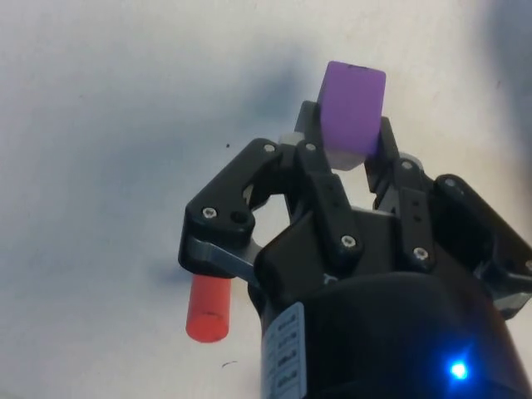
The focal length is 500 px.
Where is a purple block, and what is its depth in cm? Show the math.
Pixel: (352, 93)
Edge pixels: (344, 153), (355, 66)
Apparent size = sqrt((355 - 344)^2 + (153 - 66)^2) = 88 px
Physical size ≈ 3.9 cm
Depth = focal length * physical size / apparent size = 500 * 3.9 / 88 = 22.2 cm
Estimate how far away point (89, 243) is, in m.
0.37
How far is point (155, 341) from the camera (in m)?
0.43
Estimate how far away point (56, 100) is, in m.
0.30
